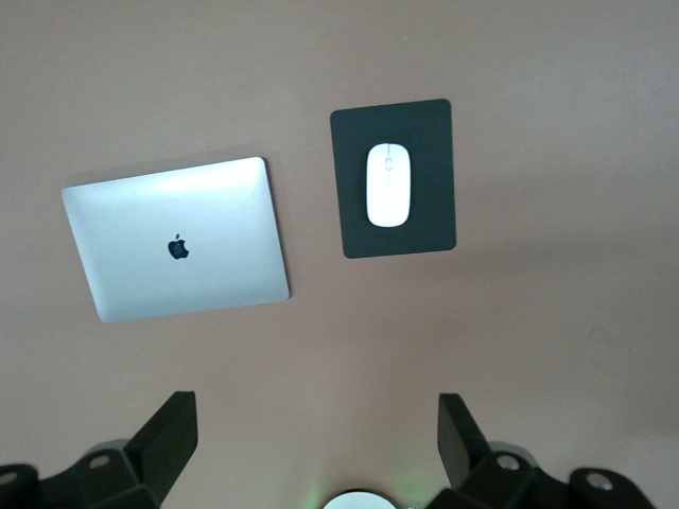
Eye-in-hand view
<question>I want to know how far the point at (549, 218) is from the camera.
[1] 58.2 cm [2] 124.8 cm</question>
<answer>1</answer>
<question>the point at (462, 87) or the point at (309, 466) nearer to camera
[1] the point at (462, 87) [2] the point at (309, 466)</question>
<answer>1</answer>
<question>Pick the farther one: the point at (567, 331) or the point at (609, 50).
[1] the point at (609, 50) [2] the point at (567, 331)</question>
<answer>2</answer>
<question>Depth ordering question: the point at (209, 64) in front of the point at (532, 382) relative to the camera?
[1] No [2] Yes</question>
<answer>2</answer>
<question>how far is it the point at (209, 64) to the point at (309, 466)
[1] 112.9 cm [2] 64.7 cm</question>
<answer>2</answer>
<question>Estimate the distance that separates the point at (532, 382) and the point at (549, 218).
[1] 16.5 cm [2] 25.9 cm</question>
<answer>2</answer>
